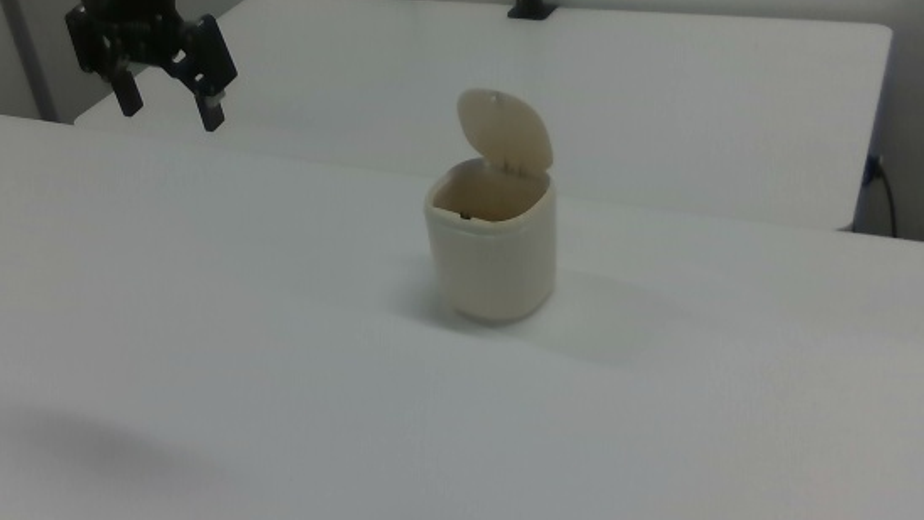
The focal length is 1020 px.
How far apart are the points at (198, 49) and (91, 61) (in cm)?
13.0
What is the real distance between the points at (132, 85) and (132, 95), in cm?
0.9
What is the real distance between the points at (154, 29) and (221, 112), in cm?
9.2
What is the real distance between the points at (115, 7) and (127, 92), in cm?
12.7
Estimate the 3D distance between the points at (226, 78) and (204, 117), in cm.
4.5
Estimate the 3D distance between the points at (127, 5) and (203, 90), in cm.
9.3
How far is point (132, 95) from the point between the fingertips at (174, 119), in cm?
4.7
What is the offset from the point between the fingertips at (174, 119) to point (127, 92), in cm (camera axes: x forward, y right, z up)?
0.4, -4.3, 2.5
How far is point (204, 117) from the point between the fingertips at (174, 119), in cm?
5.1
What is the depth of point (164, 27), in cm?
82.4
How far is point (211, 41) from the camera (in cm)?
82.7
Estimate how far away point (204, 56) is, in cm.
82.1
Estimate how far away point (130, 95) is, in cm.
91.9
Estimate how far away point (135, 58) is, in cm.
86.3
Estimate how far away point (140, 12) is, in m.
0.805
